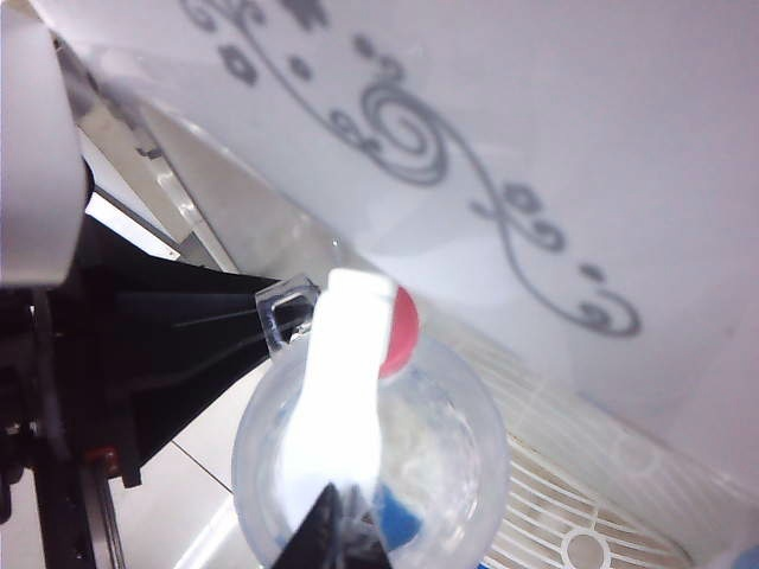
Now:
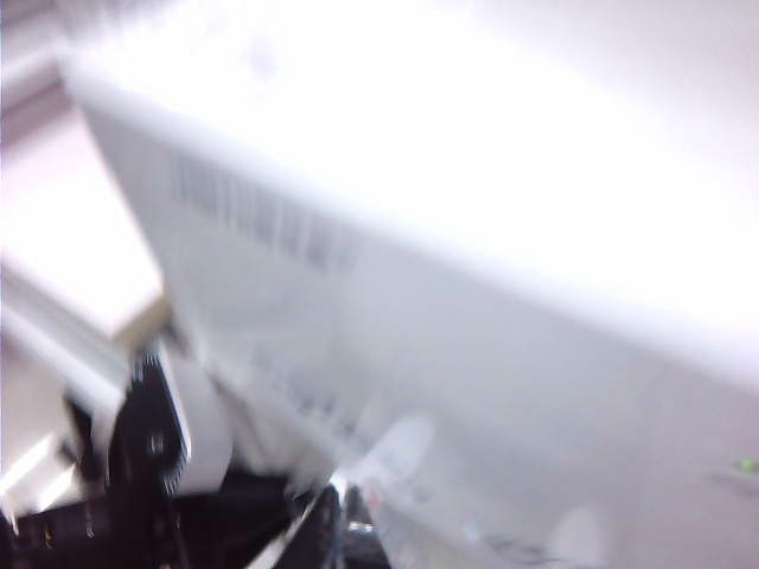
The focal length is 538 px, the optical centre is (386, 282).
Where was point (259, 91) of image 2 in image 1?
out of view
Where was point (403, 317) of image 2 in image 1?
out of view
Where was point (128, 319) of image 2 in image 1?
out of view
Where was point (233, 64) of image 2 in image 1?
out of view
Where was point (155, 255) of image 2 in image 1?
out of view
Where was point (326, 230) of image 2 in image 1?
out of view
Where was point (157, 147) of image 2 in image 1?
out of view
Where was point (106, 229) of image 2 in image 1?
out of view
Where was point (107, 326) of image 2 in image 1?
out of view
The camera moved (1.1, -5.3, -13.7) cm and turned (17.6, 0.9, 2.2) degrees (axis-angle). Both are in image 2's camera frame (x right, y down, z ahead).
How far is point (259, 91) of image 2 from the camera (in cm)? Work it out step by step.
Match in image 1: out of view, so can't triangulate
Depth ≈ 13.1 cm
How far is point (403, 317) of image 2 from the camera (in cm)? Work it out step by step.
Match in image 1: out of view, so can't triangulate
Depth ≈ 13.0 cm
